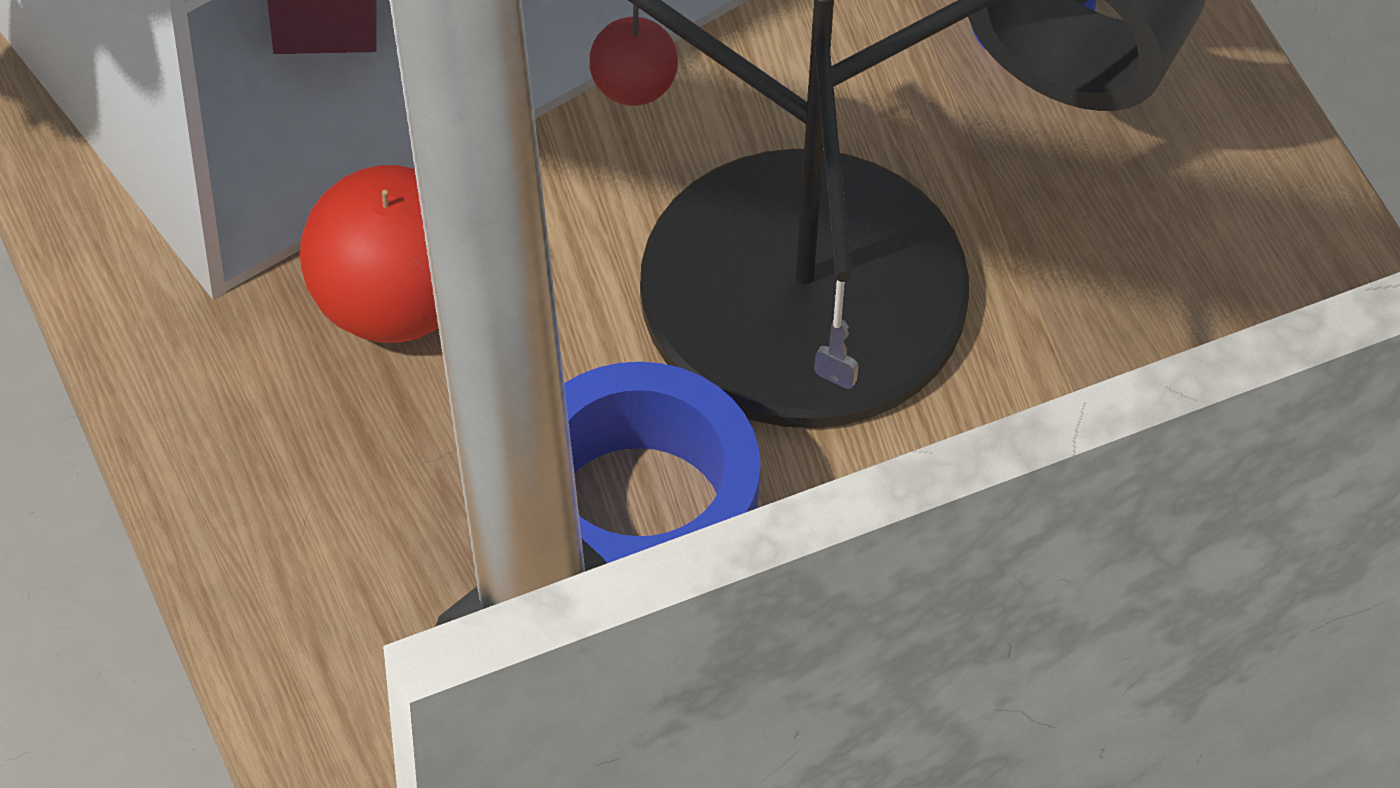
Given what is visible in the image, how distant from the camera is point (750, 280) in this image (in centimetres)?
187.4

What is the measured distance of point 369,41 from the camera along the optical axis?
1.946 meters

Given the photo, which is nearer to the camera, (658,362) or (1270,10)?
(658,362)

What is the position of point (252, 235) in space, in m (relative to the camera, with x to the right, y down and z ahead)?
(-0.209, -0.074, 1.892)

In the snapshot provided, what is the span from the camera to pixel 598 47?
1797mm

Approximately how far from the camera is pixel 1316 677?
1391 mm

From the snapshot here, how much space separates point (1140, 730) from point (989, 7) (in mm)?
575

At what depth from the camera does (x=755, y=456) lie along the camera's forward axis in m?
1.781

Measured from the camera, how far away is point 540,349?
1493 millimetres

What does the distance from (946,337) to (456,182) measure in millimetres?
497

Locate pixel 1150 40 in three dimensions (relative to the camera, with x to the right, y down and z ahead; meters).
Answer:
(0.202, -0.159, 1.818)

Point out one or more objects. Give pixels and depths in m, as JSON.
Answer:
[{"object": "key", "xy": [836, 359], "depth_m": 1.708}]

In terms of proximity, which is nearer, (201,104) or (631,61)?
(631,61)

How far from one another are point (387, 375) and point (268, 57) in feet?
0.623

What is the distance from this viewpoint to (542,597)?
3.791 feet

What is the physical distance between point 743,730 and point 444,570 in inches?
22.78

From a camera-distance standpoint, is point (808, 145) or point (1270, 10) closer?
point (808, 145)

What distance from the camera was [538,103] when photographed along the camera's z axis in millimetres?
1937
